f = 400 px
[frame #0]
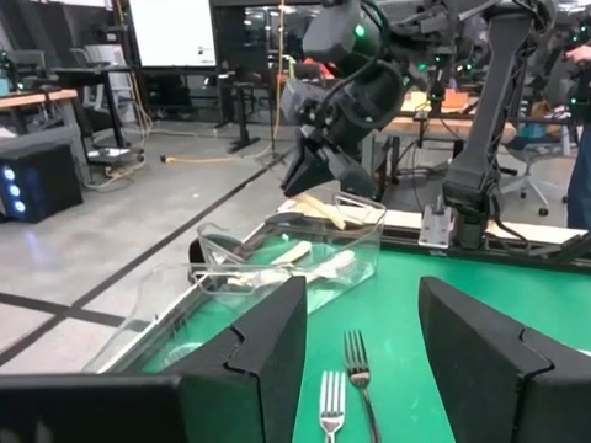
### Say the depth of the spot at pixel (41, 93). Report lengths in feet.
9.8 ft

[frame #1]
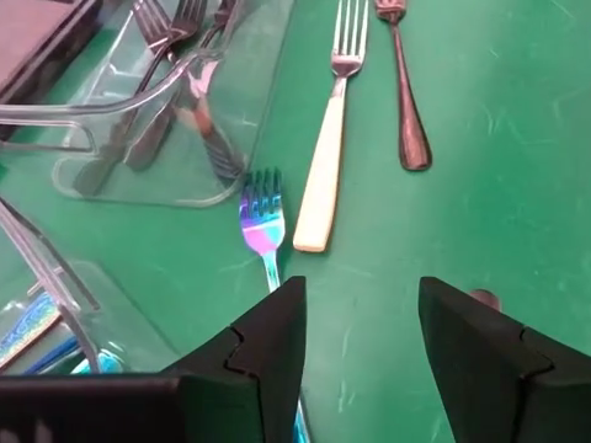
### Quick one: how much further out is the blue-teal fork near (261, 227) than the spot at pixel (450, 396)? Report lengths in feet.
0.5 ft

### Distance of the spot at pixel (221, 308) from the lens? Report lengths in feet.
0.7 ft

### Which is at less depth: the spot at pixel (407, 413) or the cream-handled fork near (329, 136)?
the spot at pixel (407, 413)

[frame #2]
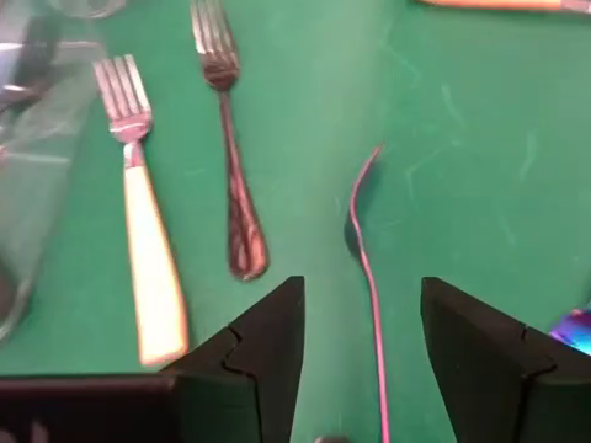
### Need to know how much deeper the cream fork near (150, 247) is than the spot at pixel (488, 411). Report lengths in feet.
0.4 ft

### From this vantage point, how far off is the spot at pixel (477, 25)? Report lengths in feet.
0.9 ft

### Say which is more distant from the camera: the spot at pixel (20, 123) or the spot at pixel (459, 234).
the spot at pixel (20, 123)

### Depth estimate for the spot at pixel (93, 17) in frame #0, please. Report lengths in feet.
11.1 ft

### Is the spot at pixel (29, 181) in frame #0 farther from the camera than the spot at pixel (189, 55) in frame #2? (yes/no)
yes

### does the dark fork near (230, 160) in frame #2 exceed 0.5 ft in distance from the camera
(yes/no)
yes

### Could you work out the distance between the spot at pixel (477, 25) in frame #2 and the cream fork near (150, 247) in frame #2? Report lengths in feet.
0.9 ft

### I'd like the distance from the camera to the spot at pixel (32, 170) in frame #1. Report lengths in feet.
1.0 ft

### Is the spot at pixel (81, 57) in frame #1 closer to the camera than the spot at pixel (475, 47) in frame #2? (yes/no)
no

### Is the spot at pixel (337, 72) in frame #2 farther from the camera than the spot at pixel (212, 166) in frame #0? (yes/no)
no

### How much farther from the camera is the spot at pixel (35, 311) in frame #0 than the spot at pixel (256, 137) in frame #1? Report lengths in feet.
5.4 ft

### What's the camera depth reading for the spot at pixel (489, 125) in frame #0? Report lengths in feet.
1.9 ft

